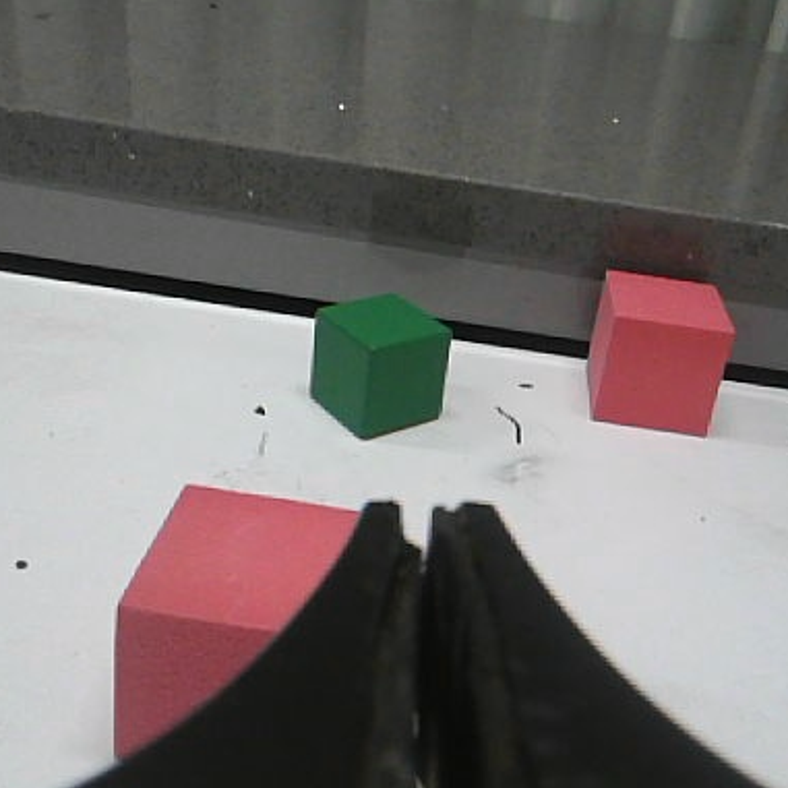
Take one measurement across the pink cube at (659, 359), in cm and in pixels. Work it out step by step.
True span ≈ 8.0 cm
Edges: (649, 427), (671, 280)
Span in the image = sqrt((671 - 649)^2 + (427 - 280)^2) = 149 px
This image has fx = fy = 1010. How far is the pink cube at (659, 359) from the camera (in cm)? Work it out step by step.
Depth = focal length * true span / span in the image = 1010 * 8.0 / 149 = 54.2 cm
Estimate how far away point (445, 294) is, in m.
0.582
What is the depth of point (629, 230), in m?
0.553
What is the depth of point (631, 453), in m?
0.499
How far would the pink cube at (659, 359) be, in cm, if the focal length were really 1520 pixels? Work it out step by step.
Depth = focal length * true span / span in the image = 1520 * 8.0 / 149 = 81.6 cm
